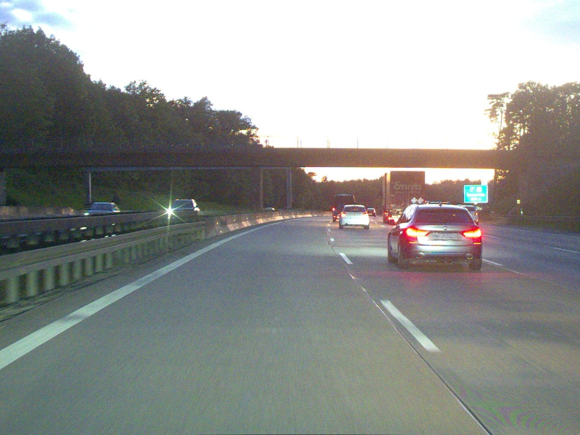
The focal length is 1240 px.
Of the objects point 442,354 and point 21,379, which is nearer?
point 21,379

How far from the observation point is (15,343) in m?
12.5

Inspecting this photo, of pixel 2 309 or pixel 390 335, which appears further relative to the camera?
pixel 2 309

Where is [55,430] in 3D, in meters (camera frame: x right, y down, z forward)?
(-1.51, 1.36, 7.99)

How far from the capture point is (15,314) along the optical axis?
623 inches

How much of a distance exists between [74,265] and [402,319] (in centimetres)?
863

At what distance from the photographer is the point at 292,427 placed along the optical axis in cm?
818

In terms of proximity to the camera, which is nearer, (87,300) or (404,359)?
(404,359)

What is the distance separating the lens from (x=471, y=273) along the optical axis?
25896 millimetres

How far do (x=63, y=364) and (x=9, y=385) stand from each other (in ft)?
3.85

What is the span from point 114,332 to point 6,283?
4.03 metres

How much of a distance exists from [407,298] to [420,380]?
8520mm

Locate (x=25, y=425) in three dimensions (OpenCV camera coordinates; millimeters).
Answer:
(-1727, 1349, 8134)

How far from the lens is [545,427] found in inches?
323

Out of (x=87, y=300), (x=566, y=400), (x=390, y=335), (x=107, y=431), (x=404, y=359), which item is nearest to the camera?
(x=107, y=431)

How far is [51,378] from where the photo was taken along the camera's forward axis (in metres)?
10.2

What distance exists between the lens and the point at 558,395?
969 centimetres

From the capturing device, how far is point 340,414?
8.67 metres

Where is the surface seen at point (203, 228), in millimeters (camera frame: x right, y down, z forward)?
(-3196, 411, 45800)

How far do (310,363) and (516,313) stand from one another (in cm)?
602

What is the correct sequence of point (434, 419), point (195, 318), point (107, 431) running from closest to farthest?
point (107, 431), point (434, 419), point (195, 318)

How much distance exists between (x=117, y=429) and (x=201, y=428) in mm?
549

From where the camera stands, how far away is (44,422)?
26.9 feet
